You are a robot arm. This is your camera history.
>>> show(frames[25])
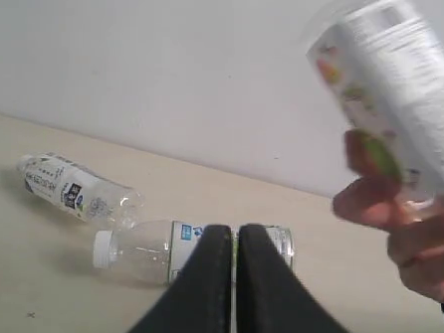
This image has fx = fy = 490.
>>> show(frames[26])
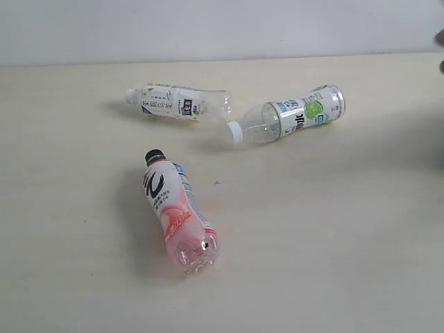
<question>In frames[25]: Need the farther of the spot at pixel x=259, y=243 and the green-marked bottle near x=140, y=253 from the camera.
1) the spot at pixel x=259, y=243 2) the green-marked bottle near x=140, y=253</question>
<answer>2</answer>
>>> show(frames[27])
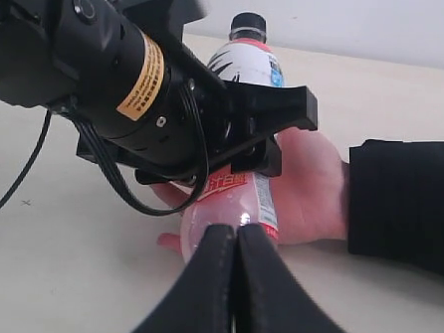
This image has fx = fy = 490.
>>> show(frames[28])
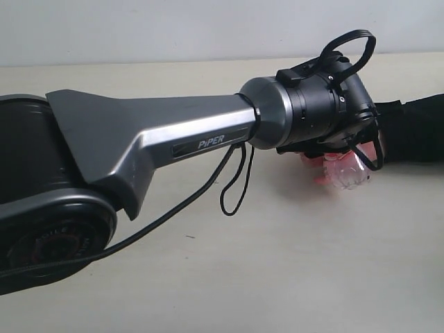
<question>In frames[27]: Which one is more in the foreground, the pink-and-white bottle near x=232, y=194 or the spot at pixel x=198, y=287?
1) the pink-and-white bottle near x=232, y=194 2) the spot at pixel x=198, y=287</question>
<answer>2</answer>
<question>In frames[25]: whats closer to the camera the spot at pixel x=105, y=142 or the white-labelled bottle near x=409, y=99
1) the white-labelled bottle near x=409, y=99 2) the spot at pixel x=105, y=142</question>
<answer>1</answer>
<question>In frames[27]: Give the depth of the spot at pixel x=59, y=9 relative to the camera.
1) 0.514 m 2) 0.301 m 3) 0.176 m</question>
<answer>3</answer>
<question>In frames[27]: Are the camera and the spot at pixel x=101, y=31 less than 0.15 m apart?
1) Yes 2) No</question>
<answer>2</answer>
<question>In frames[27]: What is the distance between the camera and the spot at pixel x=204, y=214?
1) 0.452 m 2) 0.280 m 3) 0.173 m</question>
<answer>2</answer>
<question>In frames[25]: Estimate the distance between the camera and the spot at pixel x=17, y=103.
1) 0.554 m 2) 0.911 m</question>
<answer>2</answer>
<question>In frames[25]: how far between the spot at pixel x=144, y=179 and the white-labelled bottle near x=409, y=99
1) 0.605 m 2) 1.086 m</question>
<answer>1</answer>
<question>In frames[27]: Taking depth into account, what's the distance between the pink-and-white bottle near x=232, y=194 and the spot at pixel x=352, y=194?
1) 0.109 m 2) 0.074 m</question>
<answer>1</answer>
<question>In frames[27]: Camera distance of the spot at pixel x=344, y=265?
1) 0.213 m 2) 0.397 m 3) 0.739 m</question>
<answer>2</answer>
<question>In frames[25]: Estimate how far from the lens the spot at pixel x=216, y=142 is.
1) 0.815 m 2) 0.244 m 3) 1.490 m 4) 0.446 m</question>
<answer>1</answer>
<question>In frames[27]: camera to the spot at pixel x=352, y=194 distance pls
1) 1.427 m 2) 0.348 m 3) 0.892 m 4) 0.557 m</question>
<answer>2</answer>
